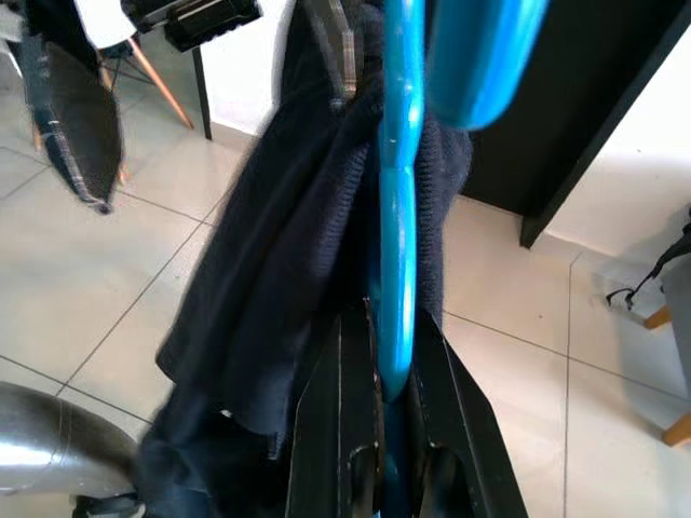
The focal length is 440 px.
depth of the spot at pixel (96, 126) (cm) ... 13
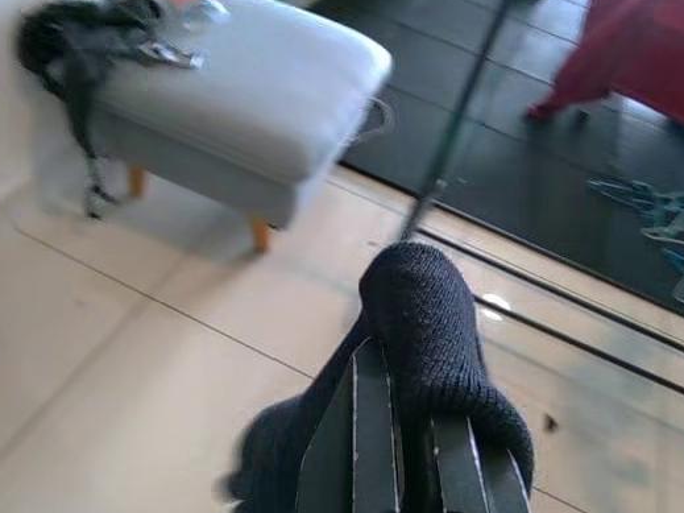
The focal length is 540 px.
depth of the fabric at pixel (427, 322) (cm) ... 9
